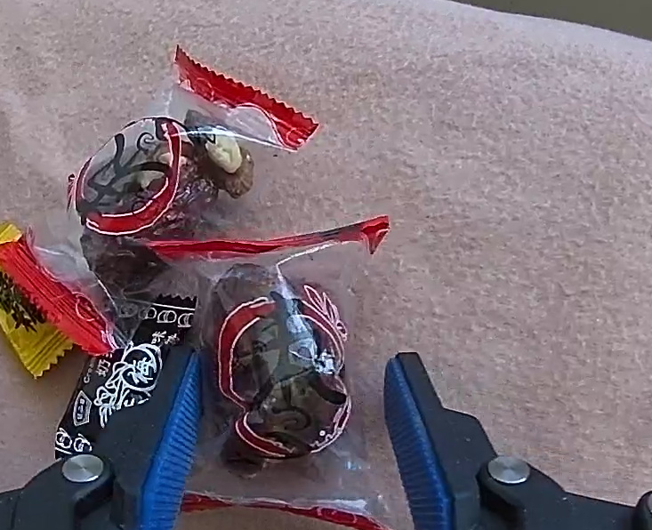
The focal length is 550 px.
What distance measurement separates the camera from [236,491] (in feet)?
0.391

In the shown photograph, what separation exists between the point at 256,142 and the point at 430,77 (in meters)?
0.057

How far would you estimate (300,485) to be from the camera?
12.2 cm

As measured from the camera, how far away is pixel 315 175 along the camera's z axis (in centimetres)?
15.4

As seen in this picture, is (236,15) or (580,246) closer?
(580,246)

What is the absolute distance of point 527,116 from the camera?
150mm

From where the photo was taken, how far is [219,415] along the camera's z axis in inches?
4.47

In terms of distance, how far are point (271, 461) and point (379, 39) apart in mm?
129

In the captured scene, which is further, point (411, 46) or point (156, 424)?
point (411, 46)

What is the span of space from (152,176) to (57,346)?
0.060 meters

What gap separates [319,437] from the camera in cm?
11.1

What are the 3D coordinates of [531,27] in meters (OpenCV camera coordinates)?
(0.069, -0.077, 0.159)

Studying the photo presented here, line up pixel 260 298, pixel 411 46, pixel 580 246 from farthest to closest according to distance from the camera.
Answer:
pixel 411 46 → pixel 580 246 → pixel 260 298

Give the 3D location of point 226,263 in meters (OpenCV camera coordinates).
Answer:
(-0.023, 0.000, 0.128)

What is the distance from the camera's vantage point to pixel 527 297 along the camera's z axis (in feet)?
0.449

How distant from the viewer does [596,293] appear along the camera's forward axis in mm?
134

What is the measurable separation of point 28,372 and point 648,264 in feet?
0.605

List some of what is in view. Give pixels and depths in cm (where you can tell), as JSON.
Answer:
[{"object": "black sachet", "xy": [121, 386], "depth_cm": 12.5}, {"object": "clear red-trimmed date packet", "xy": [285, 377]}, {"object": "yellow candy", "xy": [14, 310], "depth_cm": 14.4}, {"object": "pink cloth", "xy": [597, 217], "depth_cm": 13.9}]
